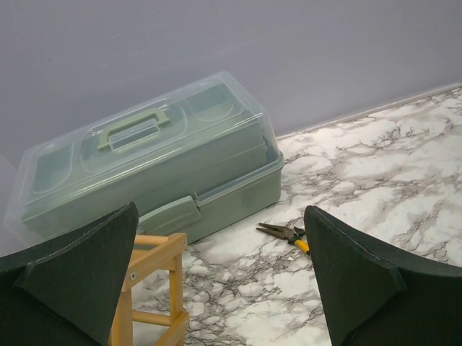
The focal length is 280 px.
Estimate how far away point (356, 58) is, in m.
0.610
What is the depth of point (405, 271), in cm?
6.5
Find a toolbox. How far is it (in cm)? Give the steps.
Position in the image: (193, 155)
Edge pixels: (13, 234), (272, 130)
Span in the image = √((272 - 13)² + (234 - 130)²) = 279 px
Physical span ≈ 40.5 cm
Distance from the camera = focal length · physical span / span in the image = 280 · 40.5 / 279 = 40.6 cm
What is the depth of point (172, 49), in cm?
52.8
